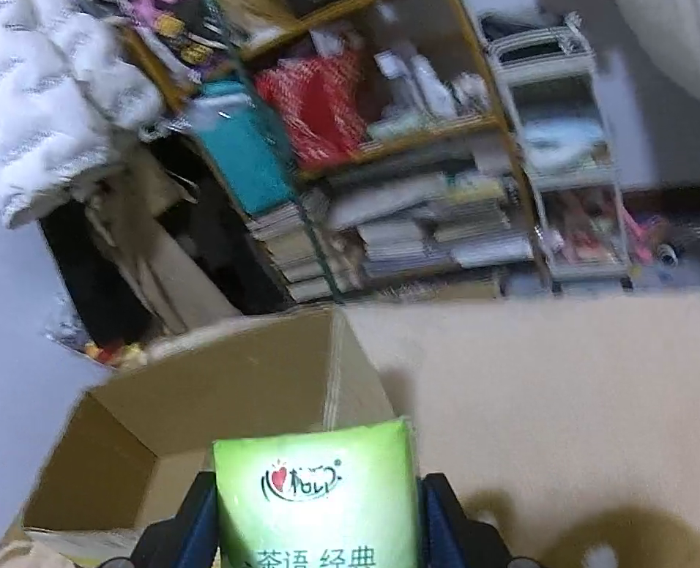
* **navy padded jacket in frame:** N
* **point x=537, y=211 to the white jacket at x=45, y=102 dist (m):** 1.057
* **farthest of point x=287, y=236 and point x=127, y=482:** point x=287, y=236
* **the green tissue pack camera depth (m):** 0.087
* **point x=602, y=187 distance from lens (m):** 0.998
